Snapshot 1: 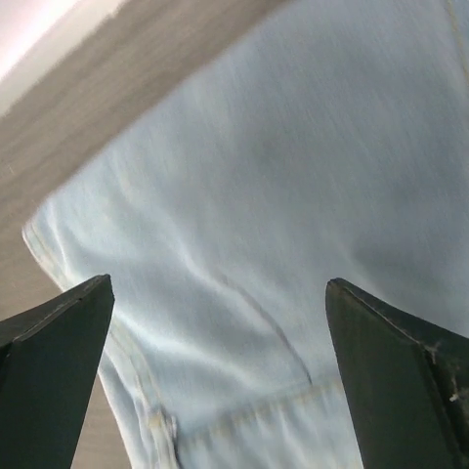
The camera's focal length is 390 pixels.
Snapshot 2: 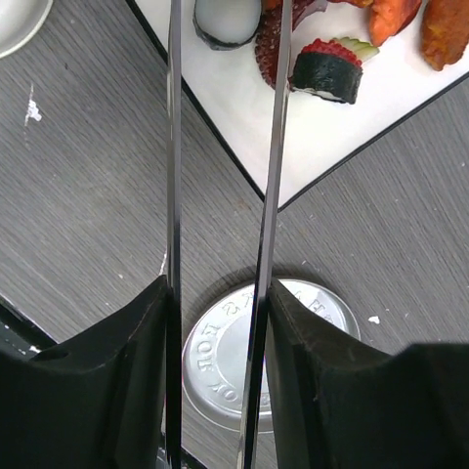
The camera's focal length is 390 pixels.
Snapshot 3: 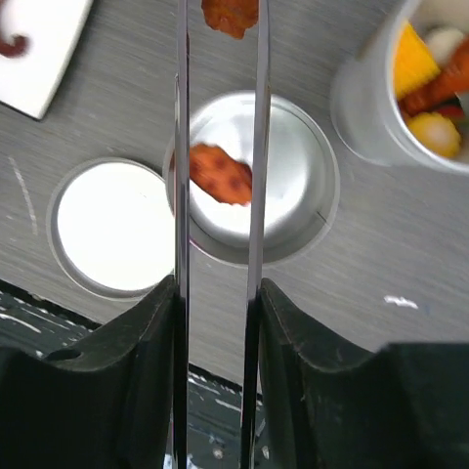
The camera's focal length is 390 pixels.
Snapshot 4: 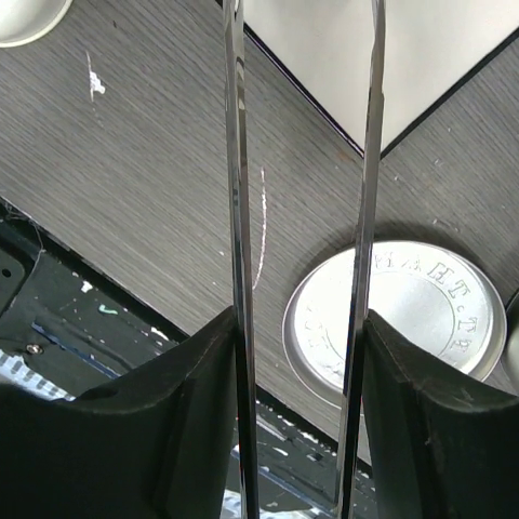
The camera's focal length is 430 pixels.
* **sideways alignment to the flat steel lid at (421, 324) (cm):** right by 8
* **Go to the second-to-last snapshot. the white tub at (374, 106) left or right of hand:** right
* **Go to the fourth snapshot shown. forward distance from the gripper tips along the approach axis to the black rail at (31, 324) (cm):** 8
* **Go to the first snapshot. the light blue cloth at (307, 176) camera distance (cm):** 15
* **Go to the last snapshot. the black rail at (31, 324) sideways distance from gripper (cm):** left by 19
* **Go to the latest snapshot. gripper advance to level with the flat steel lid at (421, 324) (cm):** 6
